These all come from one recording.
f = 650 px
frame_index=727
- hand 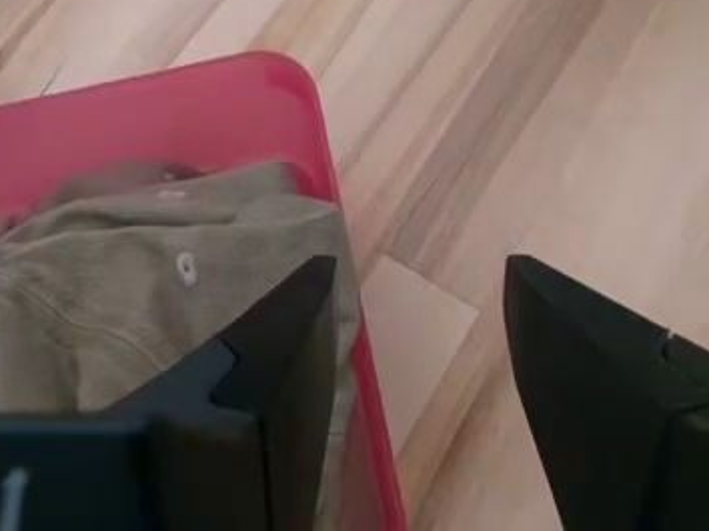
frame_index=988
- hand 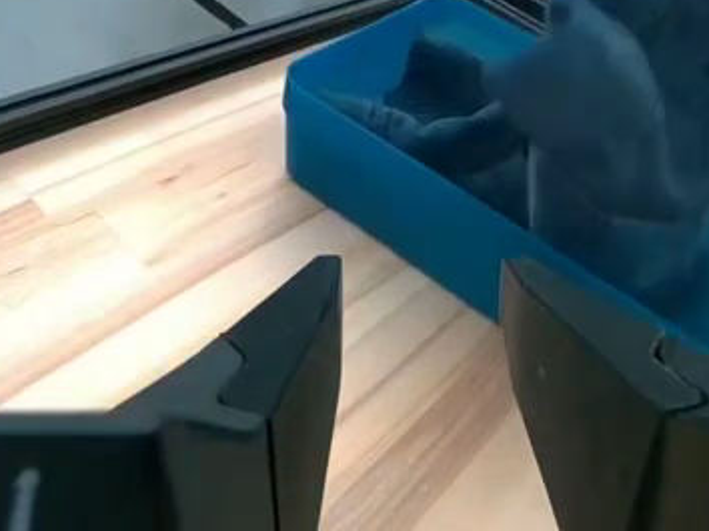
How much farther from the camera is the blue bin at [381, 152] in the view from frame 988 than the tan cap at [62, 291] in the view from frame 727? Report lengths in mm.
151
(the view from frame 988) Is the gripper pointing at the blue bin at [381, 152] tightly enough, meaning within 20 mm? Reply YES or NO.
NO.
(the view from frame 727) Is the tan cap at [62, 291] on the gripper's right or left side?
left
